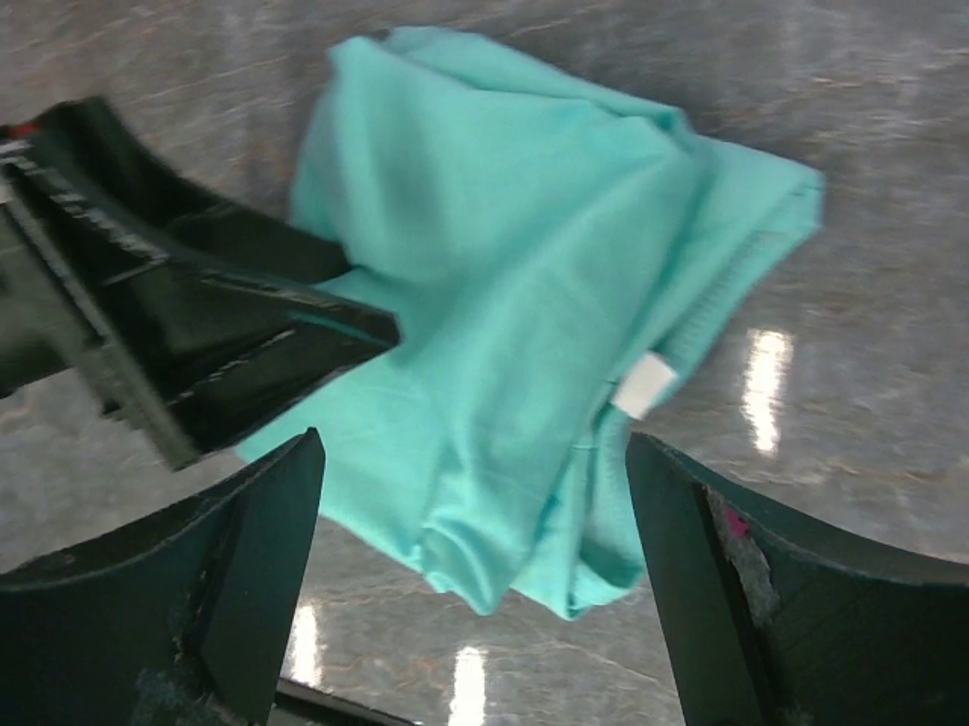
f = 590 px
To grasp the white label near [647, 378], the jaws have to slide right.
The remaining forward travel before the fingers are even with the white label near [647, 378] is 67 mm.
The side offset from the fingertips to the cloth near [542, 220] works out to 26 mm to the right.
